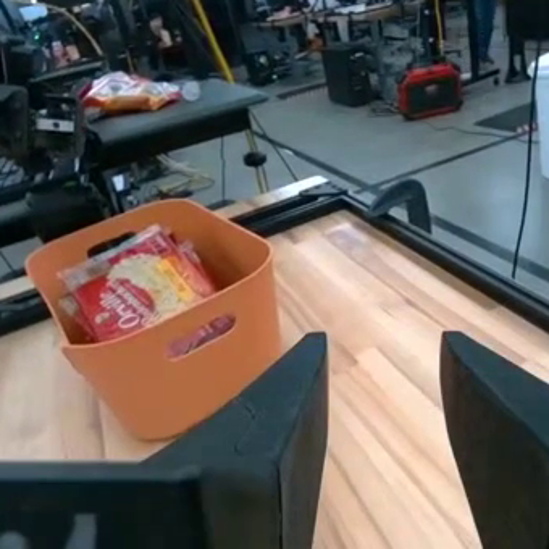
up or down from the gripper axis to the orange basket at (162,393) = down
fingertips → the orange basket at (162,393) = 13.9 inches
